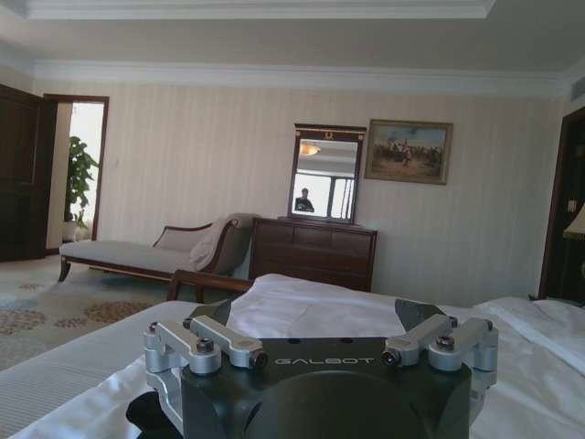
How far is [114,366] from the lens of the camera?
1.097m

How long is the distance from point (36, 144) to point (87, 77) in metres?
1.012

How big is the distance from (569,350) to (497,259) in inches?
103.38

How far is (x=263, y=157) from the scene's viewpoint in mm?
3868

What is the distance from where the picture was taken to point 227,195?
3.956 metres

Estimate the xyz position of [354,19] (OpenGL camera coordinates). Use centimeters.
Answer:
(46.3, 155.6, -272.7)

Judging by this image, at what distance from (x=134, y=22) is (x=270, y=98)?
1.408m

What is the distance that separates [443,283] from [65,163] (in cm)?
482.2

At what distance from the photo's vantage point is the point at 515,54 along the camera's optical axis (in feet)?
9.851

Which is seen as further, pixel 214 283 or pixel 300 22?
pixel 300 22

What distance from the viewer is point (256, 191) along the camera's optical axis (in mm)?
3889

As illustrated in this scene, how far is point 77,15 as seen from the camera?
124.76 inches

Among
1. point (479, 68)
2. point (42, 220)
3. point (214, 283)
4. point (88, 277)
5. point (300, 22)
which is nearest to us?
point (214, 283)

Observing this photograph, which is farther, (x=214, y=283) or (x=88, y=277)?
(x=88, y=277)

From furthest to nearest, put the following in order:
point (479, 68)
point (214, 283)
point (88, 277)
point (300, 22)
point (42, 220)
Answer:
1. point (42, 220)
2. point (88, 277)
3. point (479, 68)
4. point (300, 22)
5. point (214, 283)

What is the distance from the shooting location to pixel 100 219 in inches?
168.14

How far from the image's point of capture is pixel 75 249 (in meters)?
3.534

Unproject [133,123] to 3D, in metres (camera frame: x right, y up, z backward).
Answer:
(-1.852, 1.162, -4.166)

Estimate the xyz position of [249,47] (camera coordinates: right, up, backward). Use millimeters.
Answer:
(-411, 1673, -3395)

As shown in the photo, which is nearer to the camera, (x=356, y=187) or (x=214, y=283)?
(x=214, y=283)

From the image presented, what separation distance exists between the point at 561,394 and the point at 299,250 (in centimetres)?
255.2

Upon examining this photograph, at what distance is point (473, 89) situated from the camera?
3434 mm

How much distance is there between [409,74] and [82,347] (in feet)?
11.605
